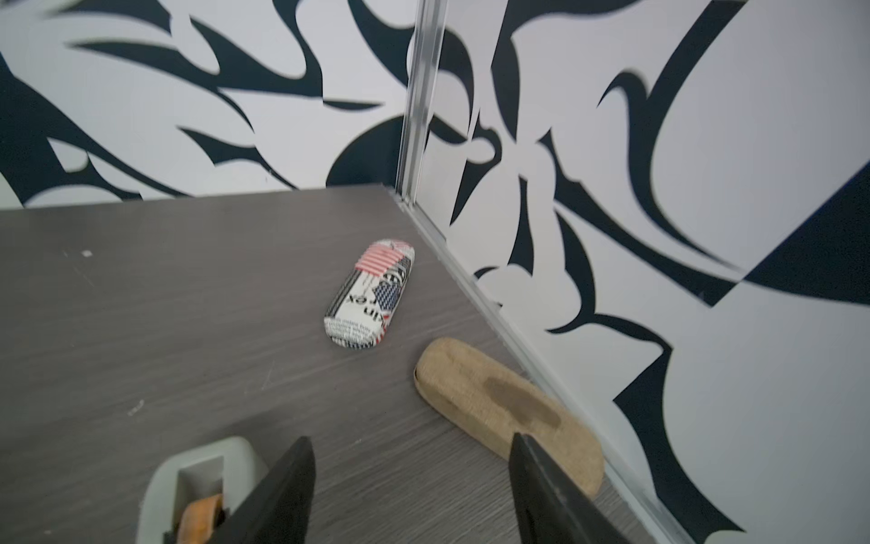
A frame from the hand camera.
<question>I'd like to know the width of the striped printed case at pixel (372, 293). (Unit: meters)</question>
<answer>about 0.060 m</answer>
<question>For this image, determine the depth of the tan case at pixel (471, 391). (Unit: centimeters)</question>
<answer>about 25.5 cm</answer>
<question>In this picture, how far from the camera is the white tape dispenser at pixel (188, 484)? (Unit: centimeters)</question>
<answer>about 17.0 cm</answer>
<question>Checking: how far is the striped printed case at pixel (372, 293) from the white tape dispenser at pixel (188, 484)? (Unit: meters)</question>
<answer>about 0.185 m</answer>
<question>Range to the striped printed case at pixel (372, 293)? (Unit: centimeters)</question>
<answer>about 30.9 cm</answer>
